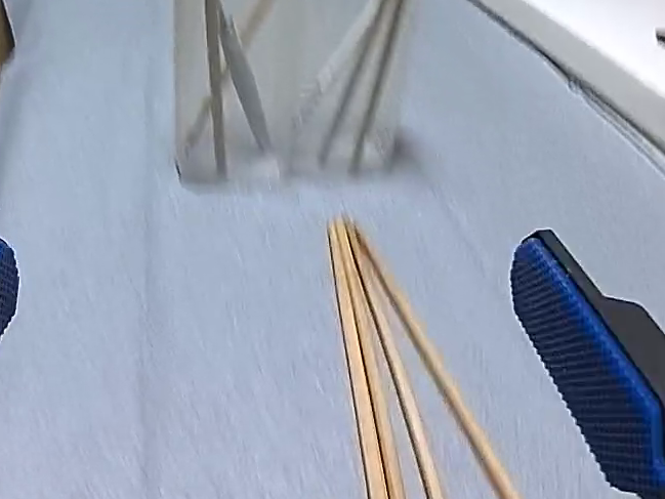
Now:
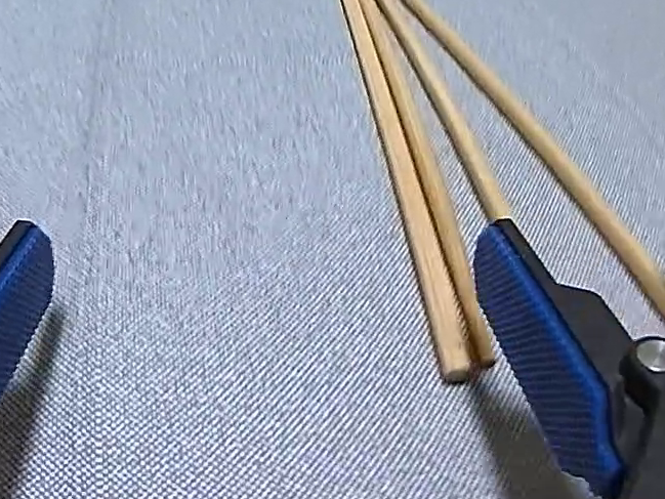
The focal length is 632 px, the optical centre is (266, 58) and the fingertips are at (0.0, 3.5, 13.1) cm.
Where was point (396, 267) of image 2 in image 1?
out of view
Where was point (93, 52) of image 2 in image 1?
[138, 382]
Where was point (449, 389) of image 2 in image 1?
out of view
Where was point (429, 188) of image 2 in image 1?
out of view
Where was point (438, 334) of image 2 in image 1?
out of view
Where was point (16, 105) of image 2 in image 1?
[75, 435]
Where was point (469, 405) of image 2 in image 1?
out of view
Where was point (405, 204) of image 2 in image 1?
out of view
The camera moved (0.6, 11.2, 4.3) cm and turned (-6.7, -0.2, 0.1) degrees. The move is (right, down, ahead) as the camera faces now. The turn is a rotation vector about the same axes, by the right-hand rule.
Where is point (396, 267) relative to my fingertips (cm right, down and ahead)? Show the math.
Same point in image 1: out of view, so can't triangulate
Depth ≈ 14.4 cm
Right of the camera ≈ 3.1 cm
Down from the camera ≈ 5.0 cm
From the fingertips = (right, down, depth) − fingertips = (3.1, 5.0, 14.4) − (0.0, 3.5, 13.1) = (3.1, 1.5, 1.3) cm
Between the fingers? no
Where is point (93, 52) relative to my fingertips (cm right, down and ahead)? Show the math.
Same point in image 1: (138, 382)
Lens distortion: too large to triangulate
Depth ≈ 21.9 cm
Right of the camera = (x − centre x) × depth / focal length = (93 − 266) × 21.9 / 632 = -6.0 cm
Down from the camera = (y − centre y) × depth / focal length = (52 − 58) × 21.9 / 632 = -0.2 cm
From the fingertips = (right, down, depth) − fingertips = (-6.0, -0.2, 21.9) − (0.0, 3.5, 13.1) = (-6.0, -3.7, 8.8) cm
Between the fingers? no
